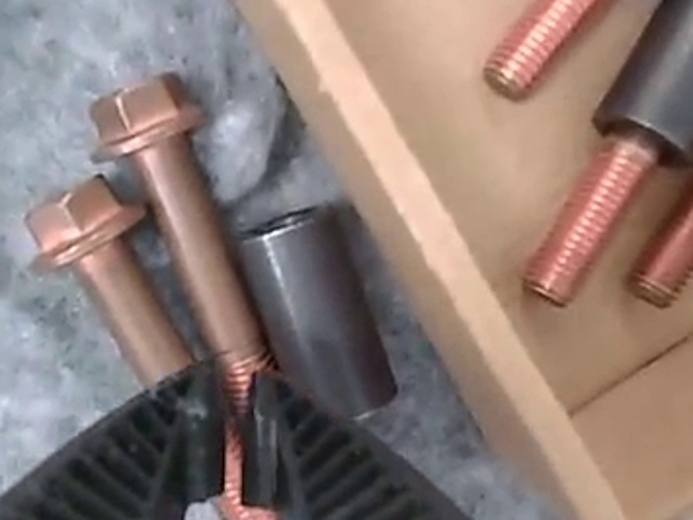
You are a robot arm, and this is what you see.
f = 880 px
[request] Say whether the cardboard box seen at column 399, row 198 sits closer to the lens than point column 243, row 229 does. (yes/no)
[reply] yes
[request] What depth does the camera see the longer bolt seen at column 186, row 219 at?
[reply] 5.7 inches
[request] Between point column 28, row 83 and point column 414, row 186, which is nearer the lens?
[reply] point column 414, row 186
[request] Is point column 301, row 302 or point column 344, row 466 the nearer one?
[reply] point column 344, row 466
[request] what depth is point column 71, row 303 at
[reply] 6.0 inches
